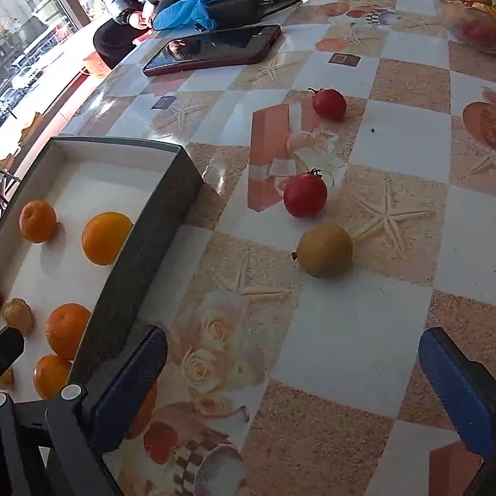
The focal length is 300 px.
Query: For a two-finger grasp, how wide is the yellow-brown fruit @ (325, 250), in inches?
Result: 1.0 in.
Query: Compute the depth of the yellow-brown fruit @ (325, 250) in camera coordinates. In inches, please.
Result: 5.3 in.
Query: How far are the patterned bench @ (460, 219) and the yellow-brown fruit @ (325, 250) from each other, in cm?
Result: 8.1 cm.
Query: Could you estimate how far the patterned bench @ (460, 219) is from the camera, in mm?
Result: 149 mm.
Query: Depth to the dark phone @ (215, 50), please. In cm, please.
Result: 26.9 cm.
